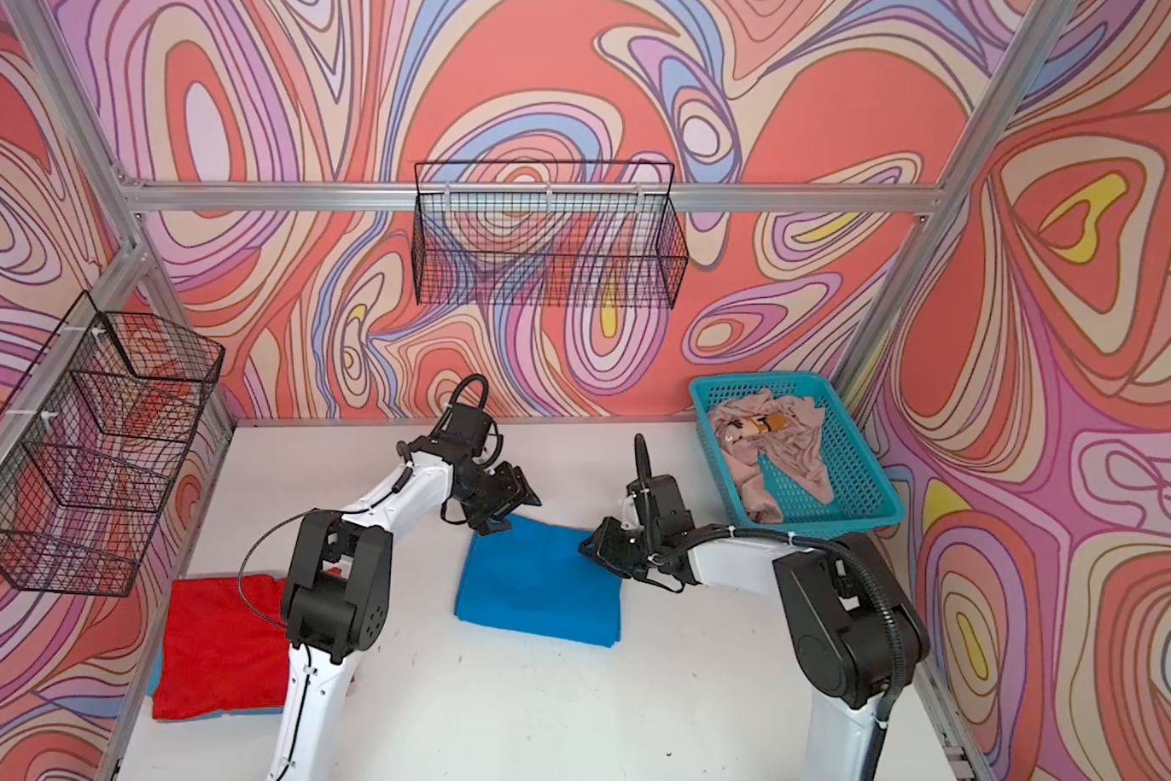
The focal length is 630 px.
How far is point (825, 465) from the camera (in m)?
1.130
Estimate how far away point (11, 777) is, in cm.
71.2
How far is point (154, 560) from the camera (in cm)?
102.8
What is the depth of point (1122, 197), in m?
0.677
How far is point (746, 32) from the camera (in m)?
0.808
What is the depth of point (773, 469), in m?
1.174
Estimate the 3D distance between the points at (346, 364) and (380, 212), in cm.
30.3
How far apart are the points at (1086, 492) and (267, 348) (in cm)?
120.6
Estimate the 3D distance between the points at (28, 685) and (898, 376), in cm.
135.0
